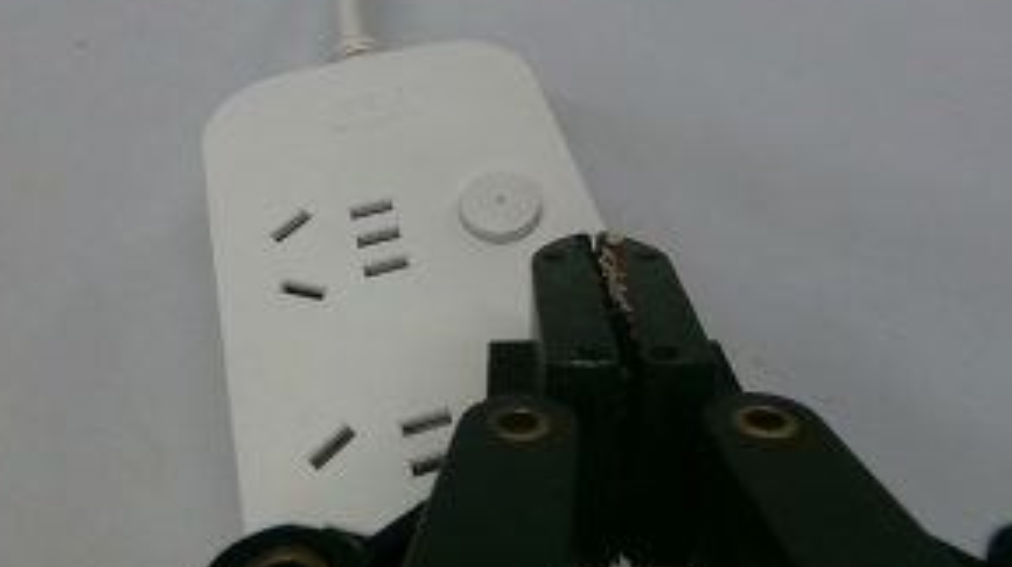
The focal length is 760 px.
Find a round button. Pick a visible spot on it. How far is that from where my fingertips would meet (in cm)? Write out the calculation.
Where the fingertips would meet: pixel (587, 313), depth: about 11.2 cm
Round button: pixel (498, 204), depth: about 13.2 cm
Forward = object depth - fingertip depth = 13.2 - 11.2 = 2.0 cm
Right of the fingertips: about -1.4 cm
Down from the fingertips: about -1.7 cm
Distance = sqrt(forward^2 + right^2 + down^2) = sqrt(2.0^2 + (-1.4)^2 + (-1.7)^2) = 3.0 cm
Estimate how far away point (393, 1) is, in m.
0.209
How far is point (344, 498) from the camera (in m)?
0.107
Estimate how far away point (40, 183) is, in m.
0.173
